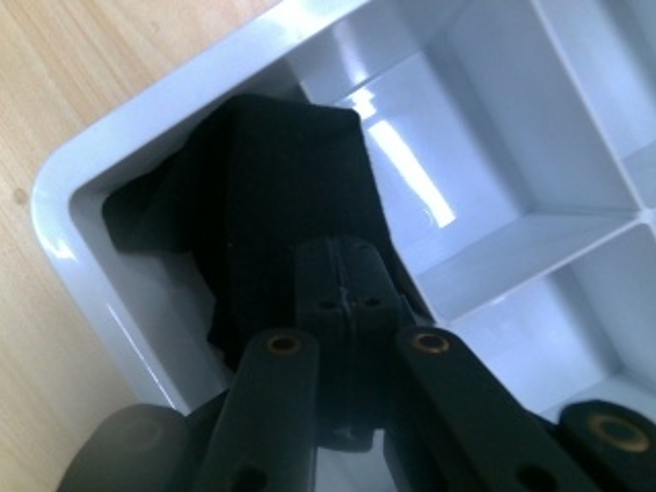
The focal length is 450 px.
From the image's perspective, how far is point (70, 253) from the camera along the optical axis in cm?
9.0

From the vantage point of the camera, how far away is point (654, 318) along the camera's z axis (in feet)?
0.471

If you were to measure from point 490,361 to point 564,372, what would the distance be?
0.029 m

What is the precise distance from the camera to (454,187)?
6.78 inches

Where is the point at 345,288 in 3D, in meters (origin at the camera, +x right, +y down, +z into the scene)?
(0.003, 0.008, 0.085)

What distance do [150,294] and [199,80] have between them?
51 mm

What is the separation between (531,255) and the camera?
0.442ft

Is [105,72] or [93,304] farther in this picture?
[105,72]

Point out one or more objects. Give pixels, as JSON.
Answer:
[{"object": "black cloth", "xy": [288, 175]}]

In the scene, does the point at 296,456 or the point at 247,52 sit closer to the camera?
the point at 296,456

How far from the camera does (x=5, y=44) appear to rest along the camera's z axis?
0.520 feet

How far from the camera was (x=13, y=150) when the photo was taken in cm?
16.4

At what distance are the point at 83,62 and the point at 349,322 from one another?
152 millimetres

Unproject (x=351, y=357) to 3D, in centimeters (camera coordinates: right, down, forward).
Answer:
(0.4, 2.0, 7.9)

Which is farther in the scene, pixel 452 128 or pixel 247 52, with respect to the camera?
pixel 452 128

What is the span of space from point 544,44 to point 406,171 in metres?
0.063

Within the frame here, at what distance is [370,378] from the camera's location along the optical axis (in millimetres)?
81

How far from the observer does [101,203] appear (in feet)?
0.331
